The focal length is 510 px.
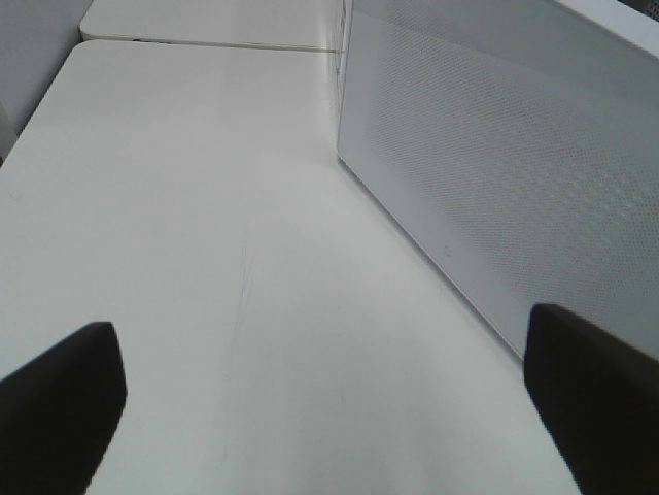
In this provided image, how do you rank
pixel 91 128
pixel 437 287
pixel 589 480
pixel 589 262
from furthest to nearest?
pixel 91 128, pixel 437 287, pixel 589 262, pixel 589 480

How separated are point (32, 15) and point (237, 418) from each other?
0.542 m

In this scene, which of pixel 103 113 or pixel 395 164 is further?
pixel 103 113

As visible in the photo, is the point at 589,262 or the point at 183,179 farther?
the point at 183,179

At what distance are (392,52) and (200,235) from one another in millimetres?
234

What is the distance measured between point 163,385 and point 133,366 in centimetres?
2.8

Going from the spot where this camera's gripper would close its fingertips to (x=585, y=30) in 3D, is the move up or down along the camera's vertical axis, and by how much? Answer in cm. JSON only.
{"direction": "up", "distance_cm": 13.2}

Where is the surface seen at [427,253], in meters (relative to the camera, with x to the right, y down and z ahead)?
(0.092, 0.026, 0.465)

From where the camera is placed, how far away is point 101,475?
0.327 metres

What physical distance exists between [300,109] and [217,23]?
0.250 m

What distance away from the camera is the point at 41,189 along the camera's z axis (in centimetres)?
50.5

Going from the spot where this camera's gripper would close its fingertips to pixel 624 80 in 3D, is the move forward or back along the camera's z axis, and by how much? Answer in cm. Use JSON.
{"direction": "forward", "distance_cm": 13.4}

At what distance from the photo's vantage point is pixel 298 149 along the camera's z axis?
1.847ft

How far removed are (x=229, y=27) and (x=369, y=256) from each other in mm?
466

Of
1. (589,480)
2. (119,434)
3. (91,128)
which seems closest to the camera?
(589,480)

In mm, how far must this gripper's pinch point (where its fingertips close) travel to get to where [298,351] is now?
282

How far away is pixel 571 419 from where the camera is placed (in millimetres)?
104

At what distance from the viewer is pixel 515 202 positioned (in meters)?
0.348

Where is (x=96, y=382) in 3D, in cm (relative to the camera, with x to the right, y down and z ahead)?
(-4.9, 3.3, 10.8)

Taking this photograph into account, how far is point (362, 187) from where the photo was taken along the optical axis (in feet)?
1.728

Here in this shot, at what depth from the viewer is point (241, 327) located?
16.00 inches

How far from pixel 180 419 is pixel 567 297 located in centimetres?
27.4

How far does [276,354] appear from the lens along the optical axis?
0.391 metres

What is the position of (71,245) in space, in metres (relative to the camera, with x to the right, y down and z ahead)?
(-0.228, 0.019, 0.457)

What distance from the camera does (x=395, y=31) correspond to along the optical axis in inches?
15.69

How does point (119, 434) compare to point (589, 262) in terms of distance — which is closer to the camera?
point (589, 262)

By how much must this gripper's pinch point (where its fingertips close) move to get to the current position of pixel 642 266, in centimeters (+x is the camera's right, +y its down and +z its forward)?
(17.2, -0.9, 16.0)
